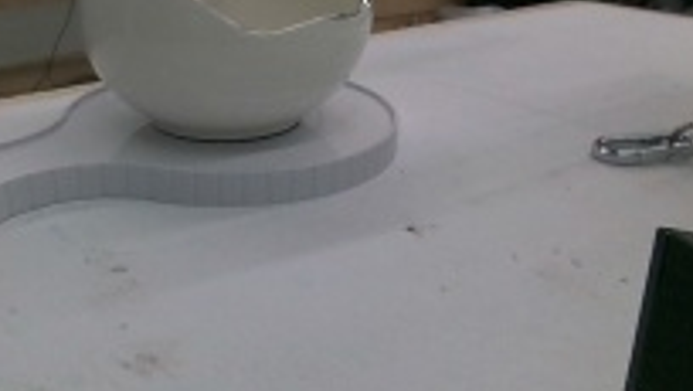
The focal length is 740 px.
Give me the direct distance from point <76, 185> to point <202, 331>. I need it in millimetres. No need to be exact. Leave out the unit.

114

Tell me the distance between the camera and point <324, 110>. I need it in millimetres. No need to be exact. Leave out the unit.

388

Between point <667, 205> and point <117, 232>, which is further from where the shot was taken?

point <667, 205>

Please identify which of point <354, 185> and point <202, 331> is nearest the camera.

point <202, 331>

Tell me how far into the scene point <76, 185> sits, measured from the camera. I need it in millimetres. No need to be exact. Leave out the unit.

302

Is the separation between point <134, 205> and the camera under 650mm? True or false?

True.

